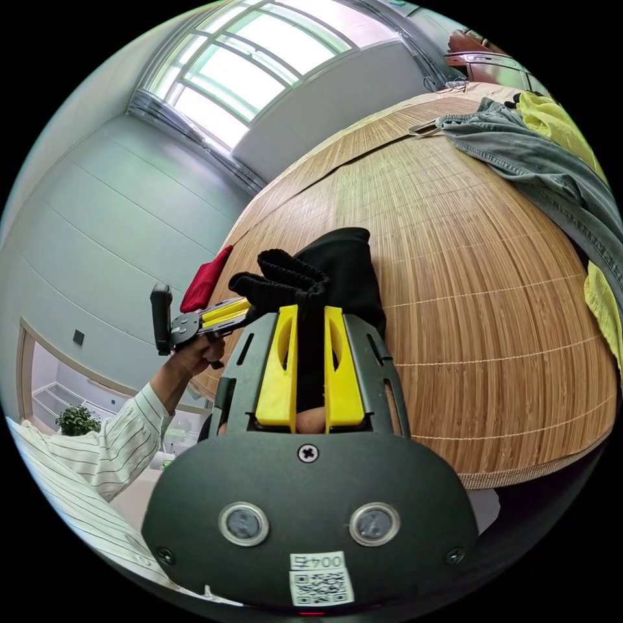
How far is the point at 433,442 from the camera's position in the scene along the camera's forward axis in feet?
0.372

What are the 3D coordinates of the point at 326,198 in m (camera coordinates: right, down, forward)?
(0.036, -0.335, 0.451)

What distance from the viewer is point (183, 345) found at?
0.246 m

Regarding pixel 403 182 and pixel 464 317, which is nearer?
pixel 464 317

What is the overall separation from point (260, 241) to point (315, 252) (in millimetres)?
484

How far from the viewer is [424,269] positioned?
0.189m

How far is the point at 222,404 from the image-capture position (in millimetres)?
63

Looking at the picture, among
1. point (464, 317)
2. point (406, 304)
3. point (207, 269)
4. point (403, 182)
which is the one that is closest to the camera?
point (464, 317)

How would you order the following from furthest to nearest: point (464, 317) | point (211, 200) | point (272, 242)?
1. point (211, 200)
2. point (272, 242)
3. point (464, 317)

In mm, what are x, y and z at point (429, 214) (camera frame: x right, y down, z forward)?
(174, -153, 212)

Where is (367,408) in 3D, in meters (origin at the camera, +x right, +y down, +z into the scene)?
(0.020, 0.035, 0.062)

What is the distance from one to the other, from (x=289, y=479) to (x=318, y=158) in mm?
1186

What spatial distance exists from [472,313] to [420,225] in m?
0.152

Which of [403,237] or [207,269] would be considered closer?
[403,237]

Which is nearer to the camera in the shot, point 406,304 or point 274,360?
point 274,360

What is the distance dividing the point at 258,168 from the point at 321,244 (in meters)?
2.480

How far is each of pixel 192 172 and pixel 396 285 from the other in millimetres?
2726

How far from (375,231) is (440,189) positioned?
0.146 m

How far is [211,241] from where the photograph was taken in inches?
69.01

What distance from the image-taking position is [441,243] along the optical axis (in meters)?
0.185

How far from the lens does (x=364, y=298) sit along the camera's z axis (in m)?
0.197

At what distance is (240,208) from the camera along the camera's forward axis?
2.059m

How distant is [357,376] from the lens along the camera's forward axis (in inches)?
2.93
